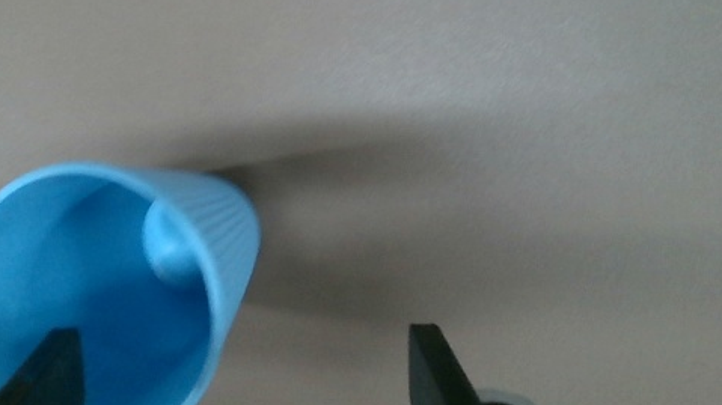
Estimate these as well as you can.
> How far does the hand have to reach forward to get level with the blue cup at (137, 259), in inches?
3.9 in
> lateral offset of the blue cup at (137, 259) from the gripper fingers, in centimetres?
Left: 5.5 cm
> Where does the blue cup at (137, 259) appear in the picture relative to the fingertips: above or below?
Above
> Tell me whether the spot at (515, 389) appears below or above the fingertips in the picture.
Below
